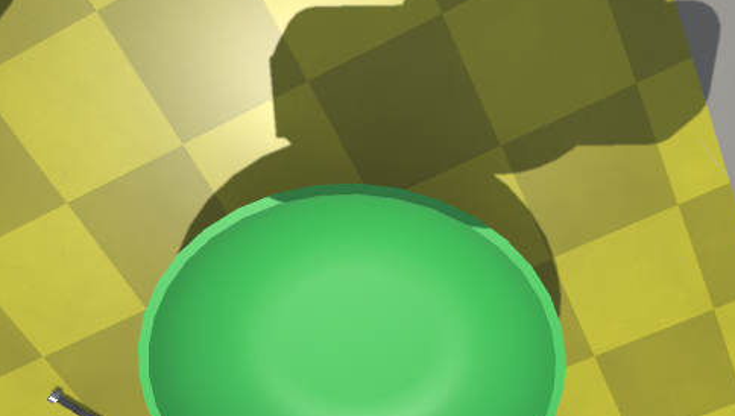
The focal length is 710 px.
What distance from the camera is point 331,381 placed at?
0.807 feet

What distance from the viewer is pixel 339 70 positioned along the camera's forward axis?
20.8 cm

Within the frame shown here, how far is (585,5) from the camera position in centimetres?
19.9

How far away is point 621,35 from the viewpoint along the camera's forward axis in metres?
0.202

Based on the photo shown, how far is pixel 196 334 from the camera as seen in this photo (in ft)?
0.749

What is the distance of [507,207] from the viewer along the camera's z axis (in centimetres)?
22.3

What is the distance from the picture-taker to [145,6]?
20.3 cm

